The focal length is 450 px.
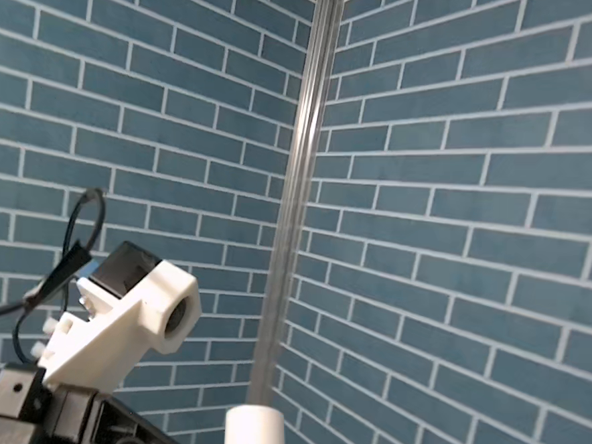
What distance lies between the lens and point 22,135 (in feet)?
1.811

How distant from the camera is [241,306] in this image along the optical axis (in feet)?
2.670

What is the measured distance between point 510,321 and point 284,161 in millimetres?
435

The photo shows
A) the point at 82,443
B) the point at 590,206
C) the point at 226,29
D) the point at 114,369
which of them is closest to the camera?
the point at 82,443

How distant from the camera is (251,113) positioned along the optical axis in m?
0.787

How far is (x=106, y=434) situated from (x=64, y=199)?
529 millimetres

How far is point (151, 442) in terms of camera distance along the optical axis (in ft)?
0.477

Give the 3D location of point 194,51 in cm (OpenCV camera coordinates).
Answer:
(-16.0, -24.2, 70.8)

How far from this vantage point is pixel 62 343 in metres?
0.172

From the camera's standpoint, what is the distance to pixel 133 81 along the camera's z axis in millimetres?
647

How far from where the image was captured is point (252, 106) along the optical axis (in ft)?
2.586

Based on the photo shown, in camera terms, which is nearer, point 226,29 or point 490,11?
point 490,11

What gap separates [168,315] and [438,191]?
0.526 metres

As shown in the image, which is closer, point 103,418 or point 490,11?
point 103,418

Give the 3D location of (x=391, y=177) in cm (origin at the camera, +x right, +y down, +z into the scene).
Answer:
(13.1, -5.5, 71.8)

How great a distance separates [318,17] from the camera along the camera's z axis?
85.0cm

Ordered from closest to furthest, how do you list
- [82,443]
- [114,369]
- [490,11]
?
[82,443] < [114,369] < [490,11]

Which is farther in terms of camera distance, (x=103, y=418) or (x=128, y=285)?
(x=128, y=285)

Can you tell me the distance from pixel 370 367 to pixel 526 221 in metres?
0.273

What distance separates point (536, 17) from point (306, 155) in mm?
360

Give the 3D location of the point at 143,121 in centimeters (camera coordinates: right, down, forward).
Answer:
(-22.9, -13.8, 66.2)

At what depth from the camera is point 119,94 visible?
0.635 metres

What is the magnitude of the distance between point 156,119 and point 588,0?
518 mm
